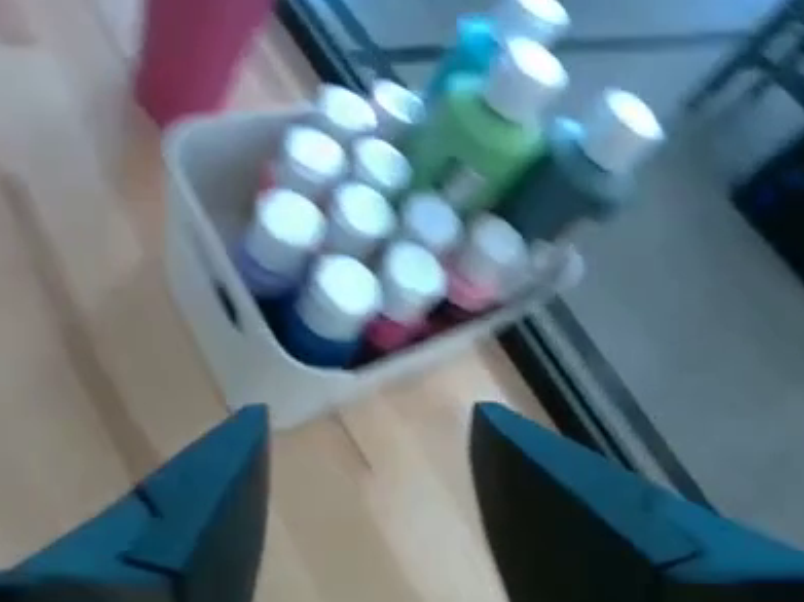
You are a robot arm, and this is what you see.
### how far sideways is the bottle @ (478,142) from the tool tip
In mm, please. A rough figure will do. Format: JSON Use signs: + is right.
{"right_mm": 56}

### Which way, and how far, should the hand shift sideways to be centered on the white cap @ (624,132) (mm)? A rough figure will do. Format: JSON Use signs: + is right.
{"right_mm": 116}

### What's the forward offset of the white cap @ (624,132) from the fingertips along the tool axis (mm)? A rough figure will do. Format: JSON
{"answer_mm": 195}

### vertical offset, wrist-cam image, gripper line to the white cap @ (624,132)
In mm, please. A rough figure will do. Format: JSON Use signs: + is down.
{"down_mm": -32}

### Robot self-check: advance 300 mm in gripper direction; still short of the bottle @ (478,142)? Format: JSON
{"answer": false}

